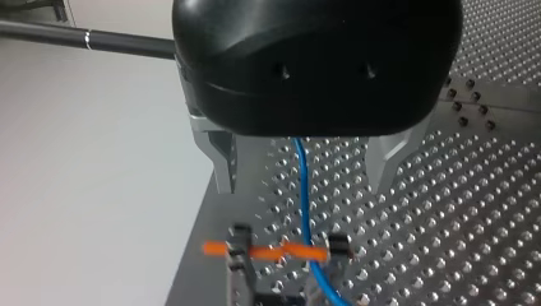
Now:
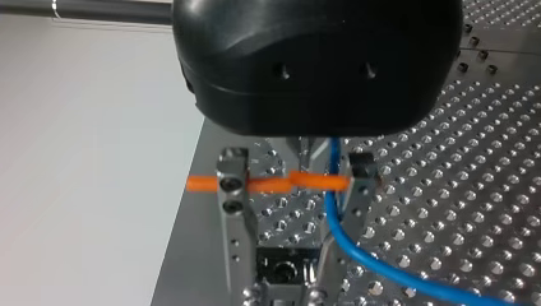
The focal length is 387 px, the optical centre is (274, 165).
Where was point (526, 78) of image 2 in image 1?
[523, 135]
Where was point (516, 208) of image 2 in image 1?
[503, 260]
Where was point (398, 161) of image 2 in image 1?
[395, 207]
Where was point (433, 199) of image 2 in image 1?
[424, 246]
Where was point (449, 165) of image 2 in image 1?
[443, 215]
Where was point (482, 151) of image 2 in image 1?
[476, 202]
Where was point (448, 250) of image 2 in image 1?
[435, 296]
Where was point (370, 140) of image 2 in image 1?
[370, 186]
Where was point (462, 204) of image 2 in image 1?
[452, 253]
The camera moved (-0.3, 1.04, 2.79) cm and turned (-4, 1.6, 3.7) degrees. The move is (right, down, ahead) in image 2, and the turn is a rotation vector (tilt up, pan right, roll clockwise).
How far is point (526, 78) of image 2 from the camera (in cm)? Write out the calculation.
In image 1: (523, 135)
Lens distortion: small
With the camera's turn undone = (523, 135) rotated by (4, -1.6, -3.7) degrees = (507, 93)
Disparity in x = 507 - 526 = -19 px
Pixels from centre = 507 - 274 = 233 px
Depth = (focal length * move right - pixels from centre * move ahead) / disparity = (387 * (-0.3) - 233 * 2.79) / (-19) = (-116.1 - 650.07) / (-19) = -766.17 / (-19) = 40.3 cm
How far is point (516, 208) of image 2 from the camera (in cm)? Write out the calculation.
In image 1: (503, 260)
Lens distortion: small
With the camera's turn undone = (503, 260) rotated by (4, -1.6, -3.7) degrees = (490, 216)
Disparity in x = 490 - 516 = -26 px
Pixels from centre = 490 - 274 = 216 px
Depth = (focal length * move right - pixels from centre * move ahead) / disparity = (387 * (-0.3) - 216 * 2.79) / (-26) = (-116.1 - 602.64) / (-26) = -718.74 / (-26) = 27.6 cm
